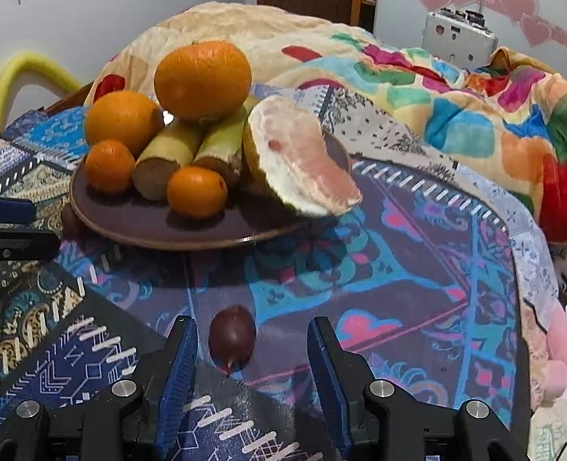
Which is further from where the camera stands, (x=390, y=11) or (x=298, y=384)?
(x=390, y=11)

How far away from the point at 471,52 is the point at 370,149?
149.2 cm

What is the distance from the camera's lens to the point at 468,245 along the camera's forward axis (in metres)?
0.19

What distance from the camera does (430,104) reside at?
456mm

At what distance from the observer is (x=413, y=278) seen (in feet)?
0.57

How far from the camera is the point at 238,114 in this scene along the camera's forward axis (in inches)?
8.59

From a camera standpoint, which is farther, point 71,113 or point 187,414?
point 71,113

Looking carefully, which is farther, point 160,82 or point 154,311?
point 160,82

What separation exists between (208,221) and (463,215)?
0.18m

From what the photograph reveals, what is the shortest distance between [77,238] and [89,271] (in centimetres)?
3.4

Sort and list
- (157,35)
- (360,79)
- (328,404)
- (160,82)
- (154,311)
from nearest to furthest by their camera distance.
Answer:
1. (328,404)
2. (154,311)
3. (160,82)
4. (360,79)
5. (157,35)

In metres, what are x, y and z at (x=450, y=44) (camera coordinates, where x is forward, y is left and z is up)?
(1.256, -0.825, 0.896)

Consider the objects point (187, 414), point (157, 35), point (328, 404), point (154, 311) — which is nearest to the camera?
point (328, 404)

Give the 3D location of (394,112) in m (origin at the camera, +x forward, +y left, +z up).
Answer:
(0.457, -0.170, 0.178)

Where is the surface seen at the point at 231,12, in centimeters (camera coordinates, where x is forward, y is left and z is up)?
(68.7, 11.4, 54.8)

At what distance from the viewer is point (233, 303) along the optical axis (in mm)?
154

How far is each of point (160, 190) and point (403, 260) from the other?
152 mm

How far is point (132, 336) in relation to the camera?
0.13m

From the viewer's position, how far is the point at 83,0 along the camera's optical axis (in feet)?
3.24

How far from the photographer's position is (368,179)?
238 mm

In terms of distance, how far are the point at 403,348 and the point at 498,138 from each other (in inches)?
17.77

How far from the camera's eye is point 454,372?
130 mm

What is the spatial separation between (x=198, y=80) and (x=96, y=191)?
99 mm
